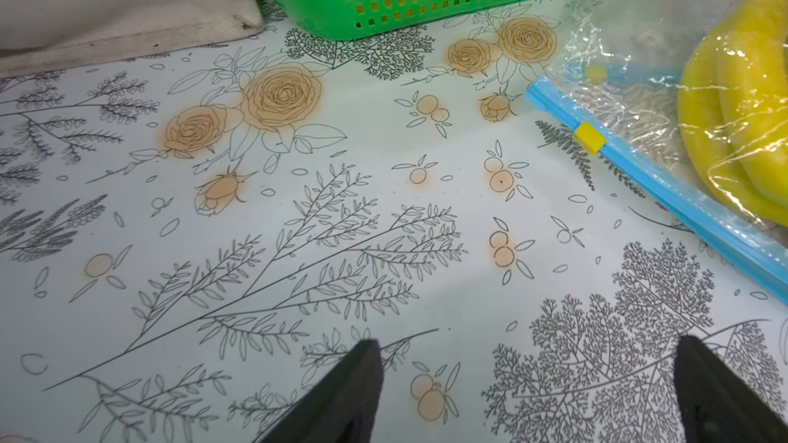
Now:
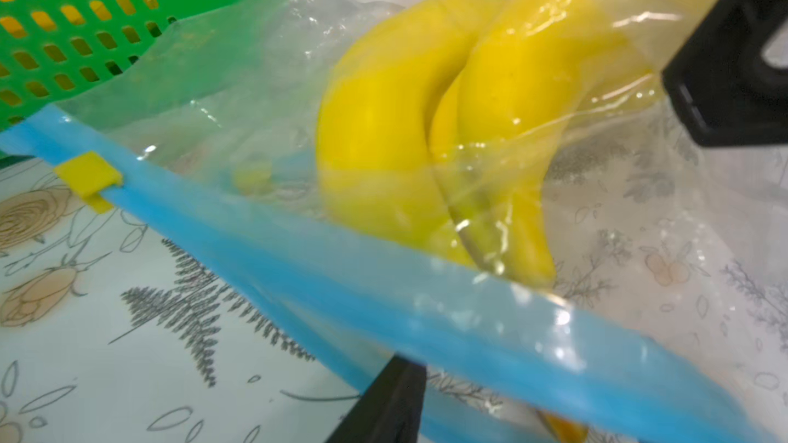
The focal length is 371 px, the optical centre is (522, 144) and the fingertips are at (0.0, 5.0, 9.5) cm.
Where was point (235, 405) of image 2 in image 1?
[607, 204]
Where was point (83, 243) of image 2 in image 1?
[506, 83]
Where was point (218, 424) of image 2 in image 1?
[600, 210]
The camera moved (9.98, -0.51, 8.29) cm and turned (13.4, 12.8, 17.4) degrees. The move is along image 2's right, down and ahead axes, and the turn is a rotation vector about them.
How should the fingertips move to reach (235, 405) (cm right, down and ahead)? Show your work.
In image 1: (607, 204)
Lens distortion: small
Without the rotation = (607, 204) rotated by (-13.4, -12.8, -17.4) degrees = (554, 277)
Shift in x = 554 − 235 = 319 px
Pixels from centre = 554 − 522 = 32 px
Depth = (focal length × move right − pixels from centre × move ahead) ÷ shift = (371 × 9.98 − 32 × 8.29) ÷ 319 = (3702.58 − 265.28) ÷ 319 = 3437.3 ÷ 319 = 10.8 cm
Right of the camera ≈ -8.4 cm
Down from the camera ≈ 7.1 cm
From the fingertips = (right, down, depth) − fingertips = (-8.4, 7.1, 10.8) − (0.0, 5.0, 9.5) = (-8.4, 2.1, 1.3) cm
Between the fingers? no
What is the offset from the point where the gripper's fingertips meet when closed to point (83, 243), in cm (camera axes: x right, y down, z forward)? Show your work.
In image 1: (506, 83)
Lens distortion: small
Without the rotation = (506, 83) rotated by (-13.4, -12.8, -17.4) degrees = (417, 189)
Shift in x = 417 − 83 = 334 px
Pixels from centre = 417 − 522 = -105 px
Depth = (focal length × move right − pixels from centre × move ahead) ÷ shift = (371 × 9.98 − (-105) × 8.29) ÷ 334 = (3702.58 − (-870.45)) ÷ 334 = 4573.03 ÷ 334 = 13.7 cm
Right of the camera ≈ -16.3 cm
Down from the camera ≈ 3.4 cm
From the fingertips = (right, down, depth) − fingertips = (-16.3, 3.4, 13.7) − (0.0, 5.0, 9.5) = (-16.3, -1.6, 4.2) cm
Between the fingers? no
